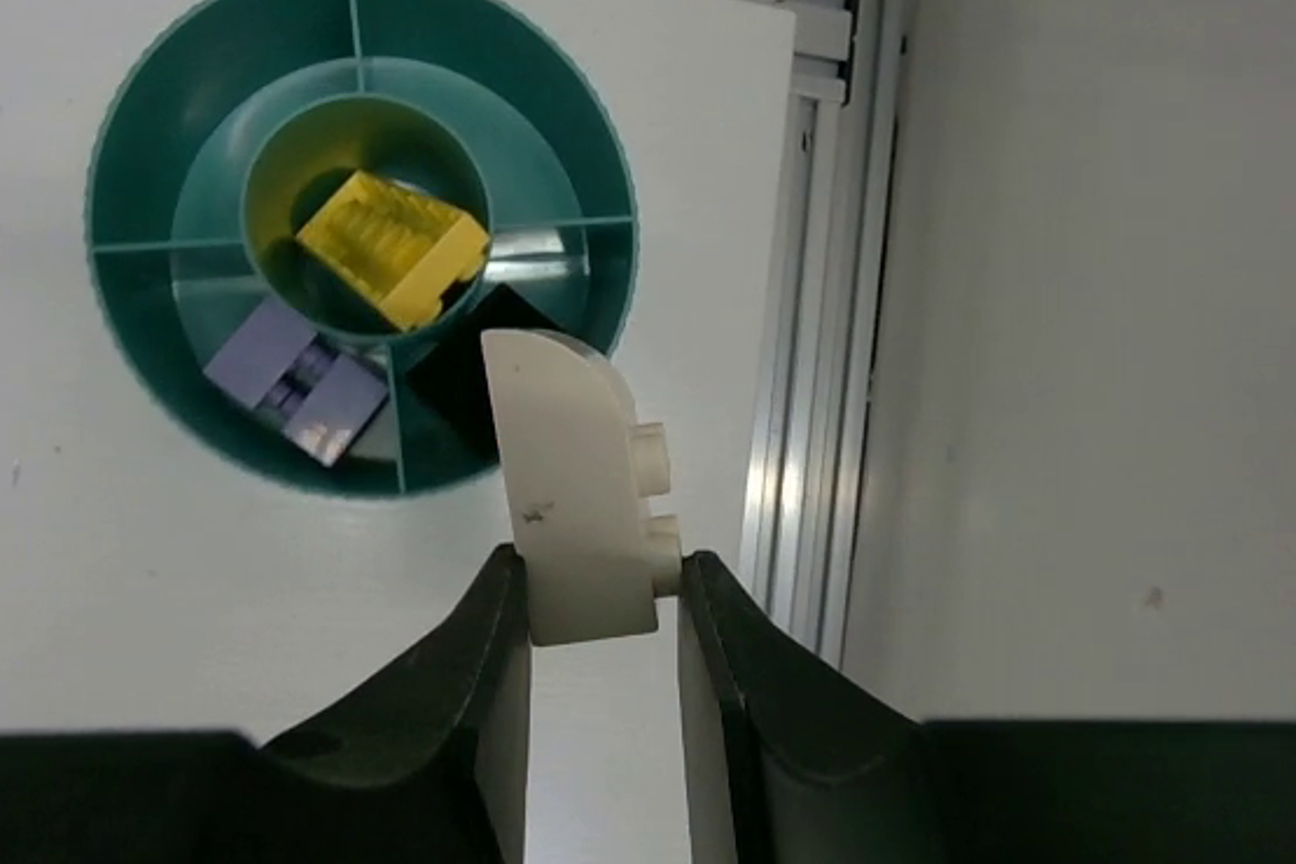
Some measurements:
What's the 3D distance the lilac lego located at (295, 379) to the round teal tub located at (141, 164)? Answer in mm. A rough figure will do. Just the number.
75

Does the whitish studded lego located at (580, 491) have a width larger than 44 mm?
no

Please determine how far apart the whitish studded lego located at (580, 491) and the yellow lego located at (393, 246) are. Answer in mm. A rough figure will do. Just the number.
134

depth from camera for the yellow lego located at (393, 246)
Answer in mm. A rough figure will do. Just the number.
242

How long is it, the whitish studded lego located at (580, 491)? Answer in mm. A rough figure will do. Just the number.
45

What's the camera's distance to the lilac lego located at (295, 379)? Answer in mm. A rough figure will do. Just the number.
287

